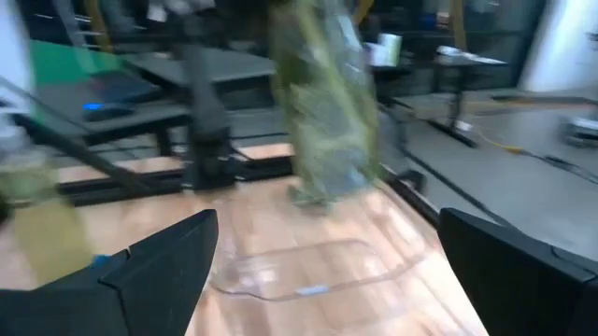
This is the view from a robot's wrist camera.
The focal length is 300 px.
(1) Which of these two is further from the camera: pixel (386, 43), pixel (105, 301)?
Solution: pixel (386, 43)
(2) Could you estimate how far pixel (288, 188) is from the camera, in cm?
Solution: 63.5
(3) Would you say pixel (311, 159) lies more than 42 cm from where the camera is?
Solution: no
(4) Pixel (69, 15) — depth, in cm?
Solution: 265.5
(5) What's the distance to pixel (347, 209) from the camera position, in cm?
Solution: 58.5
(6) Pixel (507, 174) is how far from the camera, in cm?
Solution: 246.1
